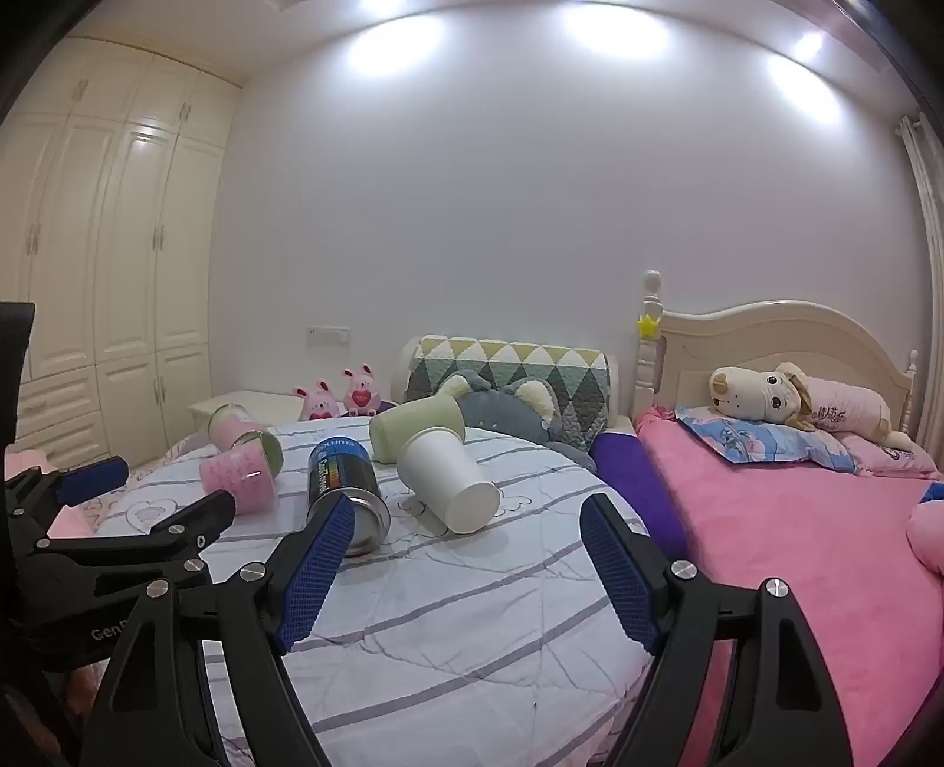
**Question:** What's the minimum gripper opening that fits around the white paper cup? Measure in mm. Format: JSON
**Answer:** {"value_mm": 58}

**Question:** Compute the depth of the pink cylinder at <241, 472> in camera coordinates. Measure in mm. Format: JSON
**Answer:** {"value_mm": 272}

